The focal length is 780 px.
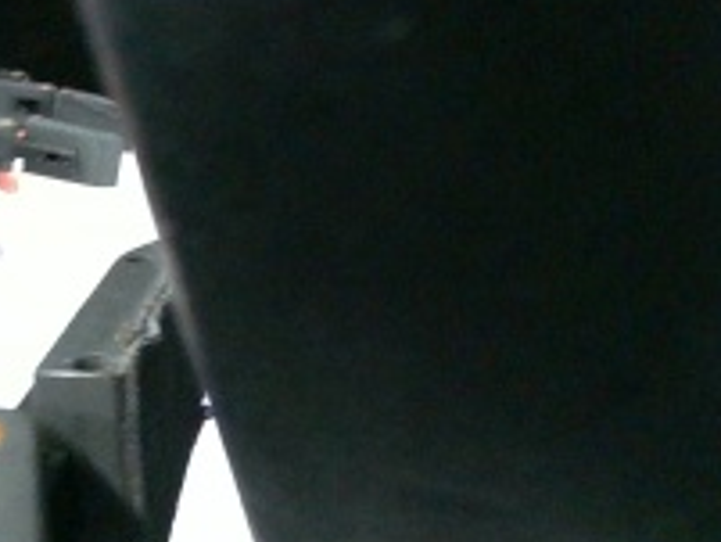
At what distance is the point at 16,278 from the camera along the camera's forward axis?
0.379m

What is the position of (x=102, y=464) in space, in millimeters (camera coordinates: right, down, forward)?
(-26, 20, 78)

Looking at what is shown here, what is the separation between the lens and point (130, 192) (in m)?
0.440

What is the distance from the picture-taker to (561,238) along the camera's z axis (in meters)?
0.042

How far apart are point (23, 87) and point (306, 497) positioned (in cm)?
35.0

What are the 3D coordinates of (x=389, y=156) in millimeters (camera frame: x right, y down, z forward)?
(1, -6, 40)

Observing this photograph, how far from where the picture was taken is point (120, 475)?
7.9 cm

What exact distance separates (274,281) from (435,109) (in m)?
0.013

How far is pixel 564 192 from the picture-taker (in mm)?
41

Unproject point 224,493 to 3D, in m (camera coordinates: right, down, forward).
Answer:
(-0.047, 0.076, 0.265)

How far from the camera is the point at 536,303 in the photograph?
4.5cm

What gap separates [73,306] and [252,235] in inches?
13.36

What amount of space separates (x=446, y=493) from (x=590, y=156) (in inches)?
1.02

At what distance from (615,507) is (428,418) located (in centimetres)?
1.6

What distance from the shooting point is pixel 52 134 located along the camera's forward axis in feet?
1.031

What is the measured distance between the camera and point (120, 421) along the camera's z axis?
7.8 cm

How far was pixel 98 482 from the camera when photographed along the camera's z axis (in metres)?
0.078
